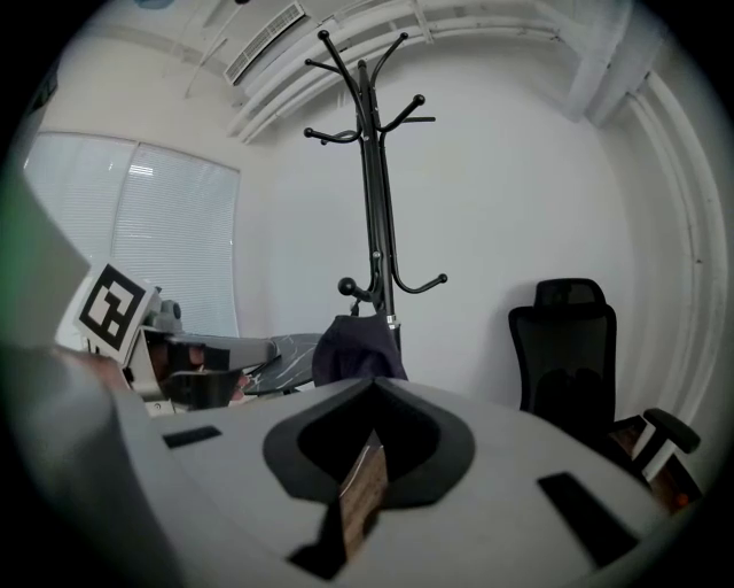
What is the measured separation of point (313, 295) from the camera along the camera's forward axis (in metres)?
1.222

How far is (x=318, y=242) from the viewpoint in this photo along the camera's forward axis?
1.186 meters

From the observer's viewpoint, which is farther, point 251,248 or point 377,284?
point 251,248

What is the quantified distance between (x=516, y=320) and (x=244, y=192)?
238.2cm

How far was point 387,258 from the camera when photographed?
297mm

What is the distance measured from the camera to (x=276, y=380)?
0.589m

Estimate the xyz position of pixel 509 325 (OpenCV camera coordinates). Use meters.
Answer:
(0.619, 0.151, 0.638)

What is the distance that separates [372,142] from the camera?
28.3cm

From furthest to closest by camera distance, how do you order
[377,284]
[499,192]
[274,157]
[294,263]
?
[274,157] > [294,263] > [499,192] > [377,284]

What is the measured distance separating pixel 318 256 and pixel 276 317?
0.672 meters

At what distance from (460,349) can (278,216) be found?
1.698 m

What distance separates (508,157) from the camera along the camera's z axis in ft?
2.062

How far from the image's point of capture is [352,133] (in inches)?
13.21

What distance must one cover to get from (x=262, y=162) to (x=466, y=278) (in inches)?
92.91

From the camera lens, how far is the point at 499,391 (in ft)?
2.342

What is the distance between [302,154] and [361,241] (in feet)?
3.699

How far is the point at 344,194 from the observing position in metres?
1.084

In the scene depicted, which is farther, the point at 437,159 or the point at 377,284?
the point at 437,159

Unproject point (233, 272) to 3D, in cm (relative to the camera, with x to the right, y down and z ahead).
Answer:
(-127.7, -17.6, 137.6)

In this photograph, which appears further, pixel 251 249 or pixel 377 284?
pixel 251 249

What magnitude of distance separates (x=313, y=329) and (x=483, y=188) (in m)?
1.377

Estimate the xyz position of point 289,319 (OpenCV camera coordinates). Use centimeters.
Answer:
(-65.3, 23.1, 132.9)

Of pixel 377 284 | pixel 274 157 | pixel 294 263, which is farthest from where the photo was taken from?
pixel 274 157
